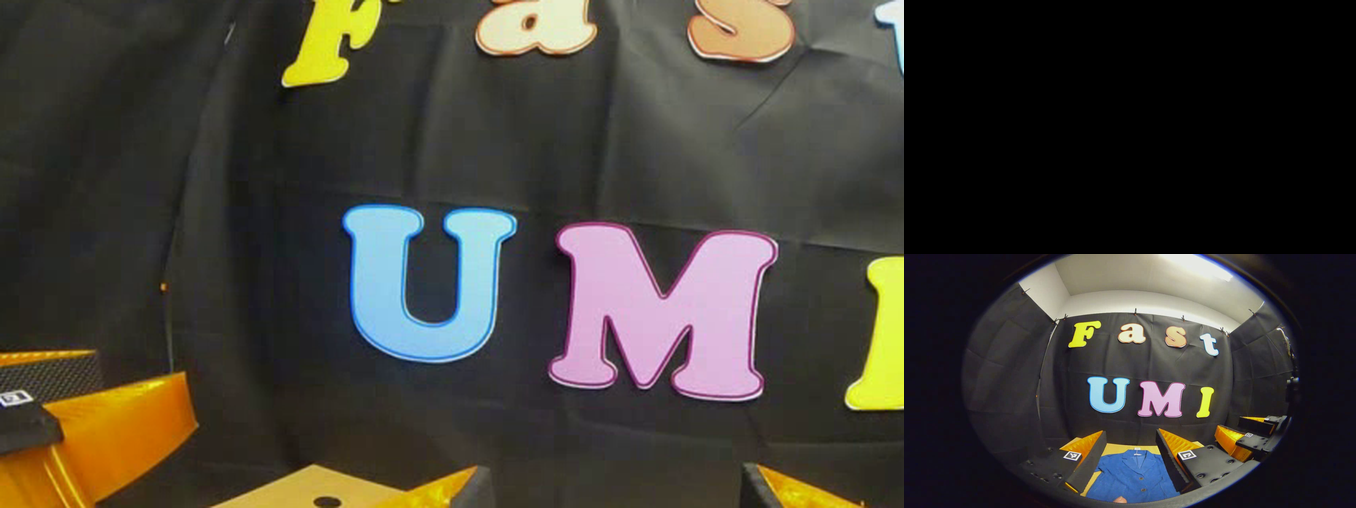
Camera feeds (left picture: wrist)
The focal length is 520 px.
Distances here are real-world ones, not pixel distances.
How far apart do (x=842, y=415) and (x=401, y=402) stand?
2.612 feet

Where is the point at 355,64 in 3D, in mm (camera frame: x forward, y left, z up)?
(1013, 230, 449)

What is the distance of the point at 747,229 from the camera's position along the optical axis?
680 mm

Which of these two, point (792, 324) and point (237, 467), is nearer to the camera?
point (792, 324)

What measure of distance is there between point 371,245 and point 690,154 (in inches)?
23.54

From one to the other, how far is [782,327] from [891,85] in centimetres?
51.9

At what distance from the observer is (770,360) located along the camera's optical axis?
0.661 metres

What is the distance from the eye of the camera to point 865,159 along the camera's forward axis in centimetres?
59.0

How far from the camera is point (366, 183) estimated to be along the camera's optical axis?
38.65 inches

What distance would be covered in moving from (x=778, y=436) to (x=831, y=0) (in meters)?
0.906

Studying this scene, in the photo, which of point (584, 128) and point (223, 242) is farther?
point (223, 242)

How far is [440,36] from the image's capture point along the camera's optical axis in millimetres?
943

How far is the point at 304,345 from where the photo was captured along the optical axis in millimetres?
1021

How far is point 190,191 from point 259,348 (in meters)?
0.400

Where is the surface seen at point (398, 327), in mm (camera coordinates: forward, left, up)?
(936, 103, -153)

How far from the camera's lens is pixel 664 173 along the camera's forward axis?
74.1 cm

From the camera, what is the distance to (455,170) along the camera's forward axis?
905 millimetres

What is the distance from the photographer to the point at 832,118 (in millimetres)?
614

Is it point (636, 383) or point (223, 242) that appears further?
point (223, 242)

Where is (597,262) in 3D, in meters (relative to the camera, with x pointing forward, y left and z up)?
(0.782, -0.231, -0.016)

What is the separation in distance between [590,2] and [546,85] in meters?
0.218
